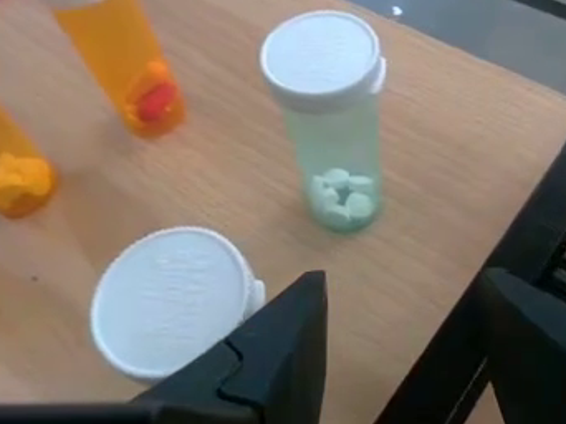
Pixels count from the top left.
[request] For my lab report, what is the width of the ribbed matt white plastic cap at [321, 52]?
[reply] 2.5 centimeters.
